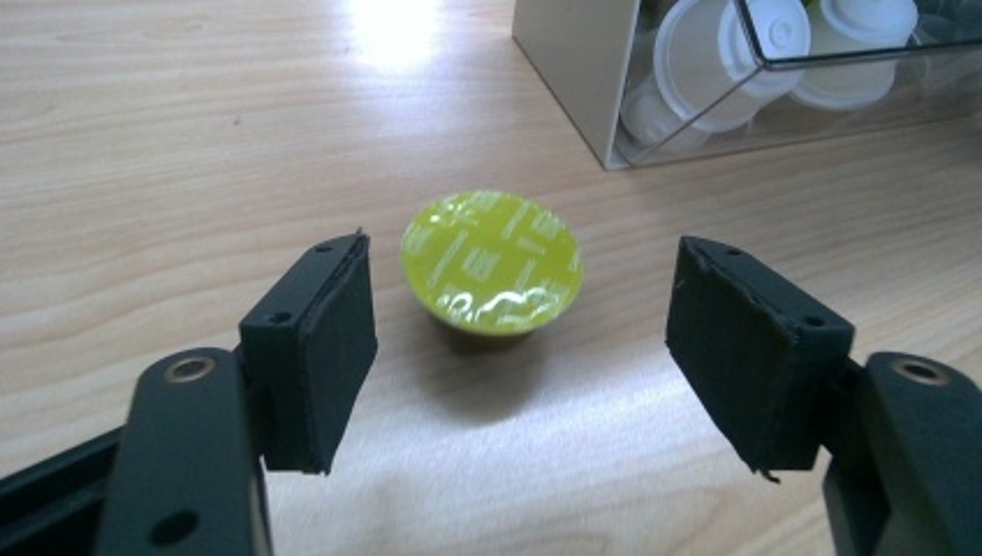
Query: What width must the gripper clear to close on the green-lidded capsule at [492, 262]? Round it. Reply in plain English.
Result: roughly 5 cm
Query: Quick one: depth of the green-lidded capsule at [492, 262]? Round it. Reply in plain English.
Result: The depth is 14 cm.
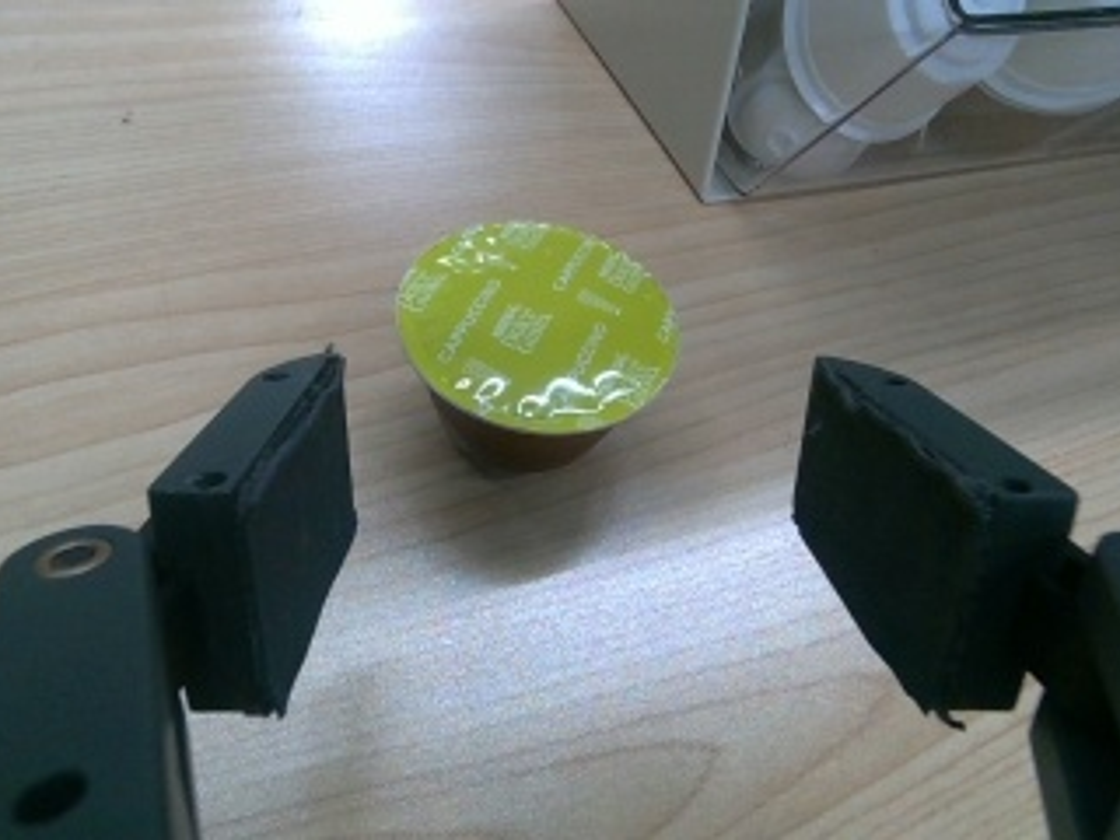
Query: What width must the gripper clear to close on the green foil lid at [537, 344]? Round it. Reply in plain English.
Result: roughly 5 cm
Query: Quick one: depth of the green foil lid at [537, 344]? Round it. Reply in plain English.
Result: The depth is 14 cm.
